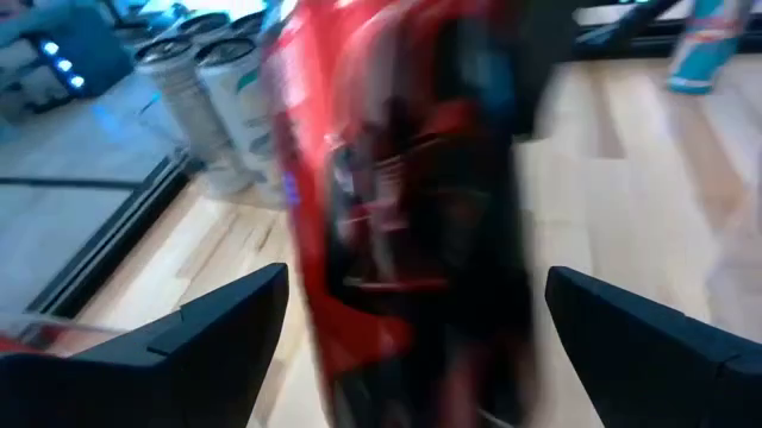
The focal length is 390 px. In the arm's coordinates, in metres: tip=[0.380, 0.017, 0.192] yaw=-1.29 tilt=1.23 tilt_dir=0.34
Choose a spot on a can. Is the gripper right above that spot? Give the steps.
Can: pixel (238, 105)
Where the gripper would land: (420, 284)
Error right in the image ≈ -0.141 m
Error up in the image ≈ 0.240 m
Image right, in the arm's axes = (cos(yaw), sin(yaw)) = (cos(-1.29), sin(-1.29)) = (0.277, -0.961)
Image up, in the arm's axes = (-sin(yaw), cos(yaw)) = (0.961, 0.277)
Move = error right × image right + error up × image up = -0.141 × (0.277, -0.961) + 0.240 × (0.961, 0.277) = (0.192, 0.202) m
New position = tip + move = (0.380, 0.017) + (0.192, 0.202) = (0.572, 0.219) m
Distance to move = √(0.192² + 0.202²) = 0.279 m
Lined up (within 0.02 m)? 0.279 ≥ 0.02, so no
